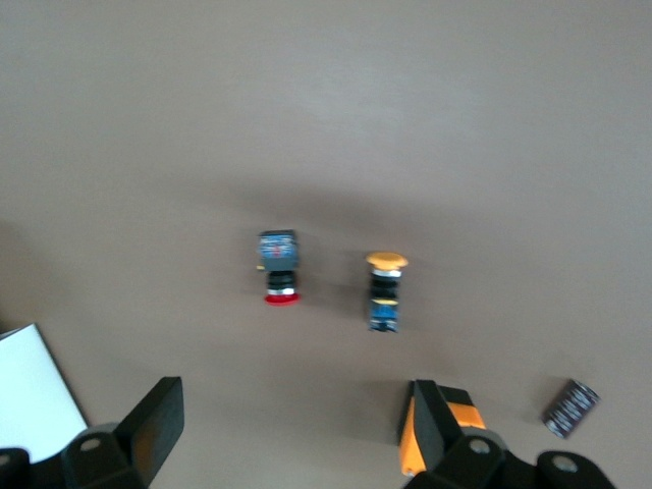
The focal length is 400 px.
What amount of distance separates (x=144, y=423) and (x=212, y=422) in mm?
424

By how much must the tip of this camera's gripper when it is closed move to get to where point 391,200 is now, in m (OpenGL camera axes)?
(0.077, 0.108, -0.248)

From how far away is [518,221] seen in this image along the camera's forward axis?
0.410 m

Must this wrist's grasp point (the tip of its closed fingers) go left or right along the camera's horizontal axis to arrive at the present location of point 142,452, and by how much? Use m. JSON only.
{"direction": "left", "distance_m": 0.045}

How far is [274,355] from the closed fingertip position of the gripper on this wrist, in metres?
0.315

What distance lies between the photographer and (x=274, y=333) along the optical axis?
1.505ft

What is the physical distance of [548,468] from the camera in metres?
0.095

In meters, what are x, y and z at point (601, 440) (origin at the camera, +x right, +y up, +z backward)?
(0.329, -0.235, -0.471)

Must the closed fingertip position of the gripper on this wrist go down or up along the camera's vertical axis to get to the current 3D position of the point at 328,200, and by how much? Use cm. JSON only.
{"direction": "up", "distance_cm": 10.8}

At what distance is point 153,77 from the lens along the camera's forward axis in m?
0.395

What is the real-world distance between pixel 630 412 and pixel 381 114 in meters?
0.449

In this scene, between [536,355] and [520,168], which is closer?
[520,168]

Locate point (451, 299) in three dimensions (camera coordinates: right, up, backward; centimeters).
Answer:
(13.6, -5.9, -43.6)

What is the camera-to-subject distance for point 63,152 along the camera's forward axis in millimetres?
419

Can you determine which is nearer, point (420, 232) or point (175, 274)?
point (420, 232)

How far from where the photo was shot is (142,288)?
45.4 cm

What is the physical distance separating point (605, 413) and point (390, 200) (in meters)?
0.362

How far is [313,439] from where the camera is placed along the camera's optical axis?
493 millimetres

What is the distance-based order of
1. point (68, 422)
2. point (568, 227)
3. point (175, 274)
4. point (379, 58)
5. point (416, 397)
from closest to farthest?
1. point (416, 397)
2. point (379, 58)
3. point (568, 227)
4. point (175, 274)
5. point (68, 422)

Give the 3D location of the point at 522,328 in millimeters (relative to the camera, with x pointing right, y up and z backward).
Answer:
(217, -93, -440)

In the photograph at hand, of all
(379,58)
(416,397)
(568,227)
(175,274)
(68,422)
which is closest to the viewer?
(416,397)

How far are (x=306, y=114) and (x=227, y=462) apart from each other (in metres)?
0.442

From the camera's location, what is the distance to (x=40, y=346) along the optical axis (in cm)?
46.8

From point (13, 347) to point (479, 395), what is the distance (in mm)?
537

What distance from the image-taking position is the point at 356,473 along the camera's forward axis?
50.3cm

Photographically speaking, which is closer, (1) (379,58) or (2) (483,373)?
(1) (379,58)

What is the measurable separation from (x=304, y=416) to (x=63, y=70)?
46.5 centimetres
